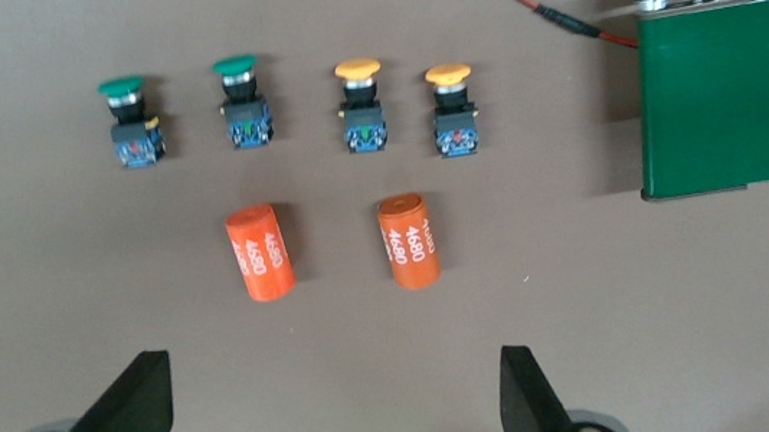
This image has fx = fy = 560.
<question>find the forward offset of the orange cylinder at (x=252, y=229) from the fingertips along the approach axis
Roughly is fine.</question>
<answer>34 cm</answer>
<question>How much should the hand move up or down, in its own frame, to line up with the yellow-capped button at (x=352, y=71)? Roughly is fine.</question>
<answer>Up: 10 cm</answer>
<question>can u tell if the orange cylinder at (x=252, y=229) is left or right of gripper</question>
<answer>Left</answer>
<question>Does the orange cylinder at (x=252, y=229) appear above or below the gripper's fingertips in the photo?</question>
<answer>Above</answer>
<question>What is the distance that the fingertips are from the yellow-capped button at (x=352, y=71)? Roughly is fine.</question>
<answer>33 cm</answer>
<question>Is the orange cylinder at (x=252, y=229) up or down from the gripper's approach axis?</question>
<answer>Down</answer>
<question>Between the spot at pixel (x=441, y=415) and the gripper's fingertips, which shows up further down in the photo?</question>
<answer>The spot at pixel (x=441, y=415)</answer>
